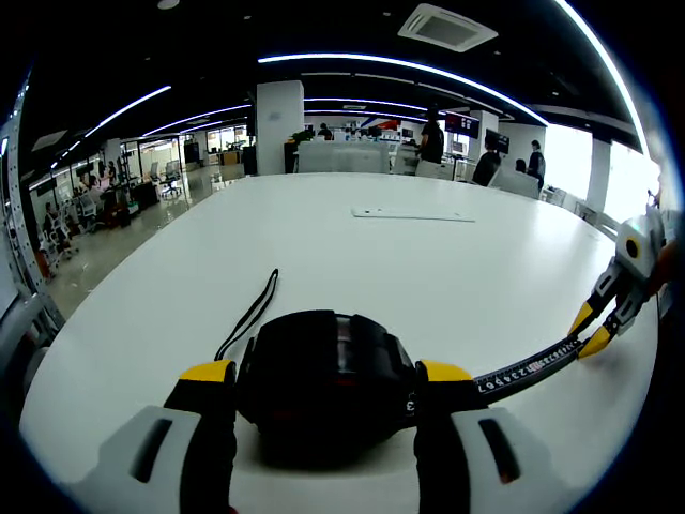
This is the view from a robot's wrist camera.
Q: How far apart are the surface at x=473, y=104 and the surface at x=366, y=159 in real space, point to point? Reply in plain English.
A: That's roughly 608.1 cm.
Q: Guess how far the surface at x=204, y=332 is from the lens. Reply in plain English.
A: Around 17.9 cm.
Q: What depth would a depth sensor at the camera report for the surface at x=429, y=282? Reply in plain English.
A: The surface at x=429, y=282 sits about 25.3 cm away.
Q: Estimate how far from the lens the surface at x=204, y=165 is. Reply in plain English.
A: About 493.3 cm from the camera.
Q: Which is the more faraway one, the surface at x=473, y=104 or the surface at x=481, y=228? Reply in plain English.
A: The more distant is the surface at x=473, y=104.
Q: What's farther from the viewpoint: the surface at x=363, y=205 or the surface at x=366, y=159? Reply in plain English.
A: The surface at x=366, y=159 is the more distant one.
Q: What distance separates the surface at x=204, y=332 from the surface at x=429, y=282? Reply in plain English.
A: Approximately 25.0 cm.
